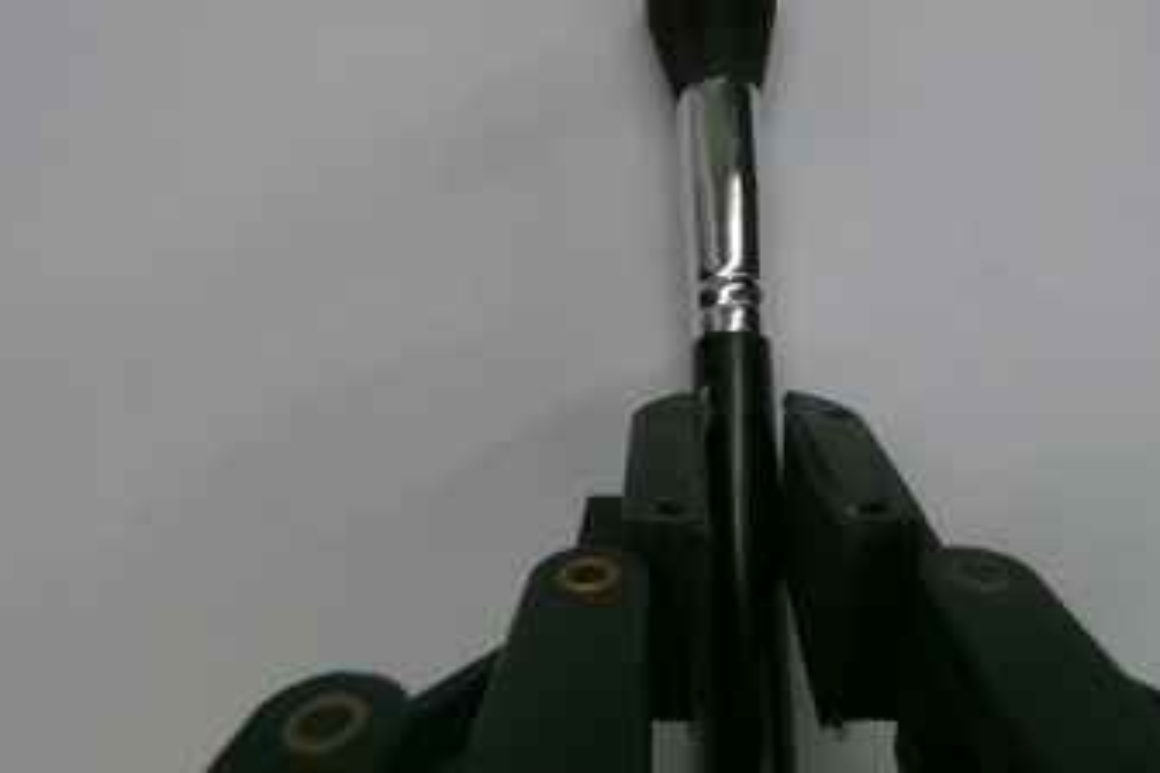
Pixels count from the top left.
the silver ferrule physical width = 10 millimeters
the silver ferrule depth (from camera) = 108 millimeters
